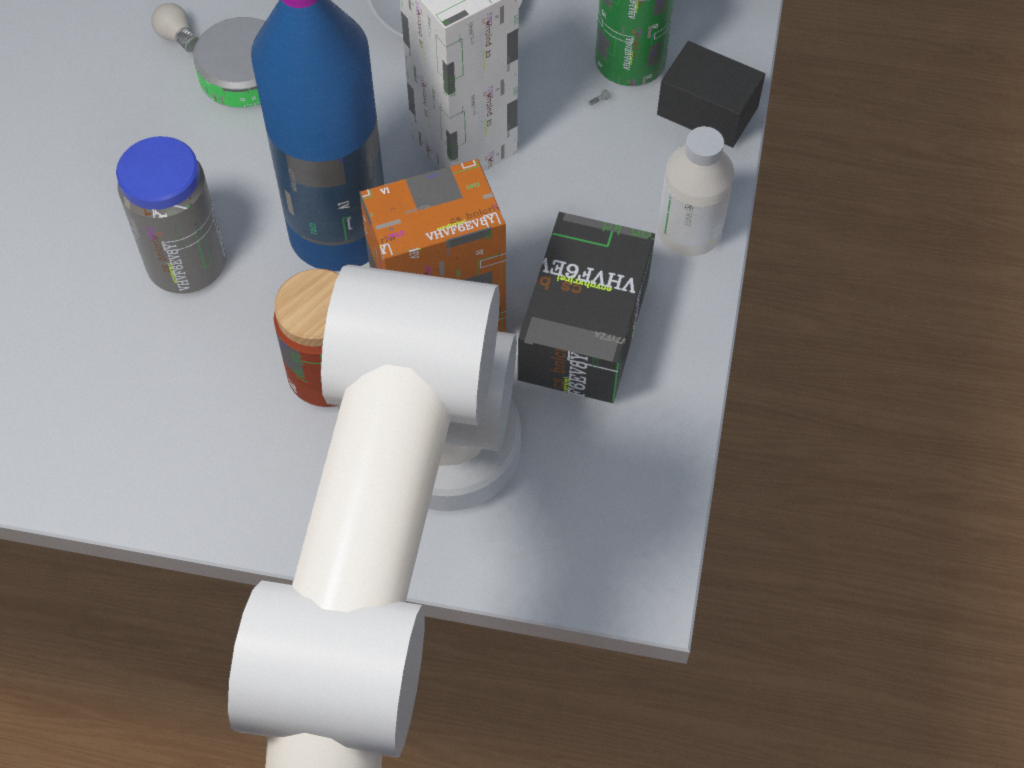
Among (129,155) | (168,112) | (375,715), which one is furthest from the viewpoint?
(168,112)

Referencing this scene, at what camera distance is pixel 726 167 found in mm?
1304

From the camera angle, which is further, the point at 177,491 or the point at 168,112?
the point at 168,112

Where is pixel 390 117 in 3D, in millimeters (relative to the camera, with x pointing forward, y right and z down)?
(1452, -111, -243)

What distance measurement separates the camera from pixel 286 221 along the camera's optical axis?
1.347 meters

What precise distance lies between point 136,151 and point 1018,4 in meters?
1.749

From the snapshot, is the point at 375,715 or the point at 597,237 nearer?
the point at 375,715

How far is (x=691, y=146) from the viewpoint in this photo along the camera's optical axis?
1.281m

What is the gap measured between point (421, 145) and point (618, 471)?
0.363 metres

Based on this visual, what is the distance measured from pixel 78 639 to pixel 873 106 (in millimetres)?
1402

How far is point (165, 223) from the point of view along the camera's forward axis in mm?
1262

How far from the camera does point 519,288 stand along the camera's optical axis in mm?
1362

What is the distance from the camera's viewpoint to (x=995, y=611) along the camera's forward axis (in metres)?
2.043

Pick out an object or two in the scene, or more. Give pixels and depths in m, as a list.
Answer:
- bulb (173,25): 1.469 m
- jar (171,214): 1.255 m

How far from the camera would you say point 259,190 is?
1.411 metres

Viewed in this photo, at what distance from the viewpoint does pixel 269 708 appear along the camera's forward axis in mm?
892

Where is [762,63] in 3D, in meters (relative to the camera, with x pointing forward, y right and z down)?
(1.484, 0.234, -0.299)

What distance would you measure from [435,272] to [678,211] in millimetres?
236
